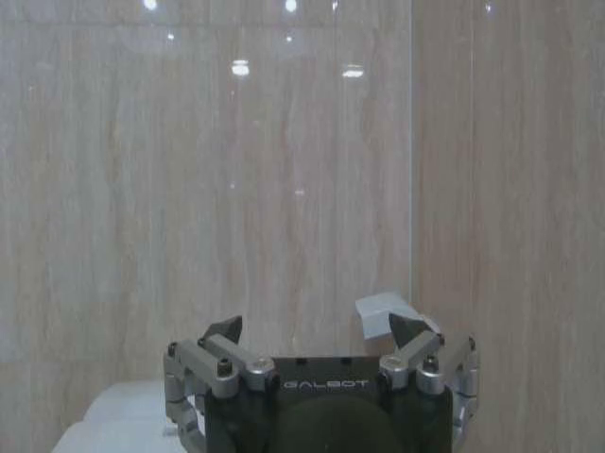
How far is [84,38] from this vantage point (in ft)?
2.31

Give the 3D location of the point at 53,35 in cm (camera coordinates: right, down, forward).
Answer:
(-58.5, -33.9, 70.4)

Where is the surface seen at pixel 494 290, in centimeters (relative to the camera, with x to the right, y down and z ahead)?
(27.4, 6.6, 43.5)

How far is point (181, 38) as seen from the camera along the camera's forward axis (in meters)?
0.71

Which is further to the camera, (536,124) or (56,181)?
(56,181)

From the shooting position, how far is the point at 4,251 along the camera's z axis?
69.5 centimetres

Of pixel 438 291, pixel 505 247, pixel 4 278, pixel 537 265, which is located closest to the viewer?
pixel 537 265

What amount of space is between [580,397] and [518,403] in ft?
0.30

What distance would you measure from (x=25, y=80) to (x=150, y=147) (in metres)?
0.31

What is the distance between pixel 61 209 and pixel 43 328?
21.2 cm

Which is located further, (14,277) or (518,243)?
(14,277)

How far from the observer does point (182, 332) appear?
70.3cm

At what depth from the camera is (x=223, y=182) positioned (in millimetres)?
707

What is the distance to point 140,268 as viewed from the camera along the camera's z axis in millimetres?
701

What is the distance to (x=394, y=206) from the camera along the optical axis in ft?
2.36

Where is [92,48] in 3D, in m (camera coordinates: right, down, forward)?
(-0.496, -0.316, 0.704)

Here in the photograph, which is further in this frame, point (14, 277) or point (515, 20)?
point (14, 277)

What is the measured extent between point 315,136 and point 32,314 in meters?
0.72

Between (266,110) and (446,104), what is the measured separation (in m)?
0.39

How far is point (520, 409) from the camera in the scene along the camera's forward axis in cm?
38.5

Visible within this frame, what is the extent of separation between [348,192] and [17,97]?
783 millimetres

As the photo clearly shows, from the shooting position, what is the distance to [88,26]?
70.6 cm

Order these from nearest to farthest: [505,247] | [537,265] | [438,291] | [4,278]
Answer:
[537,265], [505,247], [438,291], [4,278]
